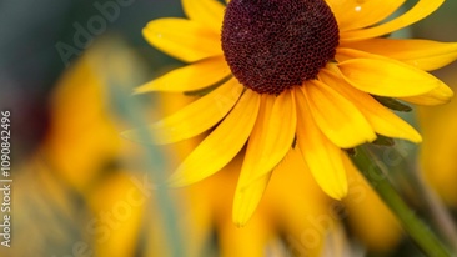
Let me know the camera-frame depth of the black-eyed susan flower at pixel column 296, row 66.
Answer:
Along the camera's viewing axis, the black-eyed susan flower at pixel column 296, row 66 is 252 mm out.
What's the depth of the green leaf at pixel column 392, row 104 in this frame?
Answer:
The distance from the camera to the green leaf at pixel column 392, row 104 is 247 mm.
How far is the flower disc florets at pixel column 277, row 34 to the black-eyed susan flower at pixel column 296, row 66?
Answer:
The segment joining the flower disc florets at pixel column 277, row 34 and the black-eyed susan flower at pixel column 296, row 66 has a length of 6 mm.
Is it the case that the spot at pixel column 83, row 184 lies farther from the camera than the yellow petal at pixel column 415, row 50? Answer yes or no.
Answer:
Yes.
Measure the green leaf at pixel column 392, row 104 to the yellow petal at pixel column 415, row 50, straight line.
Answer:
distance from the green leaf at pixel column 392, row 104 to the yellow petal at pixel column 415, row 50 is roughly 9 mm
